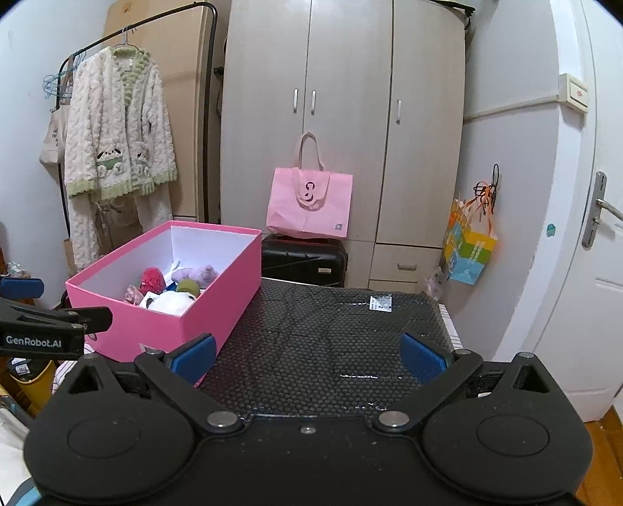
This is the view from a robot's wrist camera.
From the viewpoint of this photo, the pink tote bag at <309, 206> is one hundred ten centimetres away.
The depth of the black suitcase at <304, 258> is one hundred eight centimetres.
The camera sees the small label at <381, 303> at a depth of fifty-two centimetres.
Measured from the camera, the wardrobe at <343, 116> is one hundred six centimetres away.
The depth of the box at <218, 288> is thirty-five centimetres.
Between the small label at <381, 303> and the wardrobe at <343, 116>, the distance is eighty-eight centimetres.
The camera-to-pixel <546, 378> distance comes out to six centimetres.
